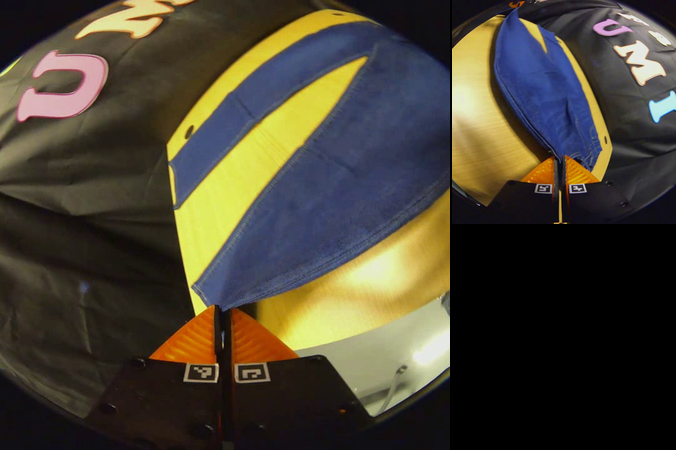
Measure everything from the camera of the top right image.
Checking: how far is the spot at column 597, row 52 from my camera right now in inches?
Estimated at 23.4 inches.

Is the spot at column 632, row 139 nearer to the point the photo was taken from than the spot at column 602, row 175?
Nope.

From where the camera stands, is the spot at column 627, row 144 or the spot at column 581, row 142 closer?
The spot at column 581, row 142 is closer.

